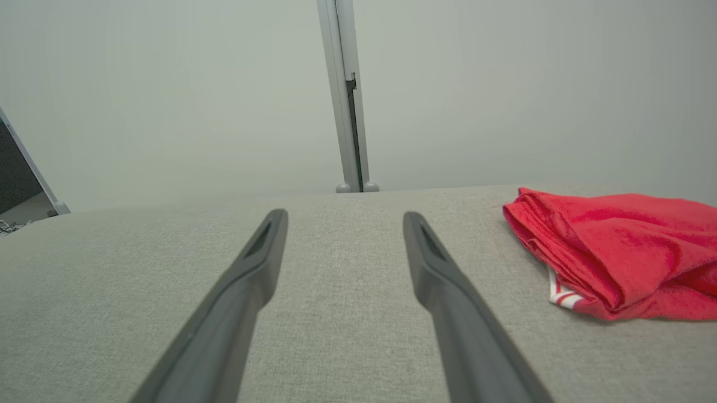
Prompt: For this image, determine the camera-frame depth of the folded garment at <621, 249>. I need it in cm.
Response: Maybe 23 centimetres.

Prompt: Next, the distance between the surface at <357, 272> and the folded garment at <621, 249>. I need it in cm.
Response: approx 22 centimetres

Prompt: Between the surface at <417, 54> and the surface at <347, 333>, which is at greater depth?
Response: My answer is the surface at <417, 54>.

